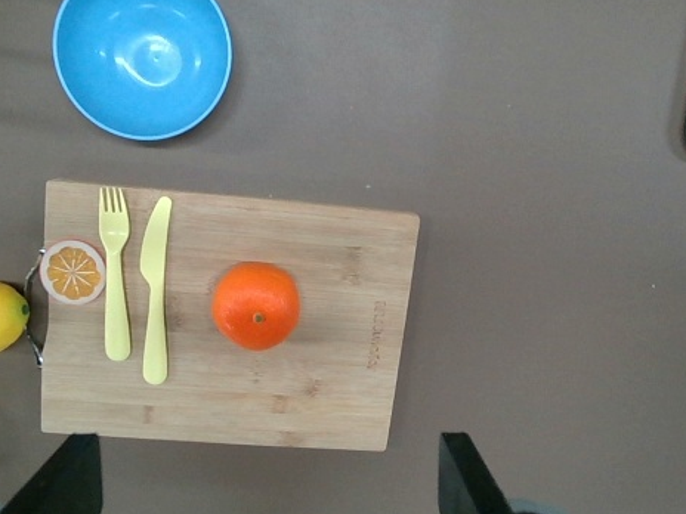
how far left right up down to get on the yellow knife located at x=157, y=229
Measure in inches. Format: JSON Positive means right and up.
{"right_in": -4.8, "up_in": 1.3}
Please report the distance between the fingertips and the orange located at x=255, y=305. Measure in inches. Format: JSON
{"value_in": 12.1}
how far left-right is the cutting board located at x=314, y=392 relative to the hand
Measure in inches. Format: JSON Count right as positive.
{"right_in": 0.6}
